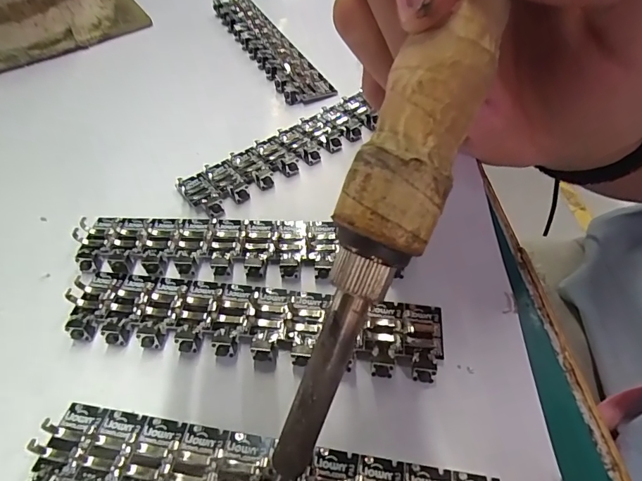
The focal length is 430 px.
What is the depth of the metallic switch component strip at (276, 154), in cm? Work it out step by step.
Edge pixels: (187, 202), (373, 111)
Real size ≈ 8.3 cm
Size in pixels = √((373 − 187)² + (202 − 111)²) = 207 px
Distance from the camera = focal length × real size / size in pixels = 430 × 8.3 / 207 = 17.2 cm
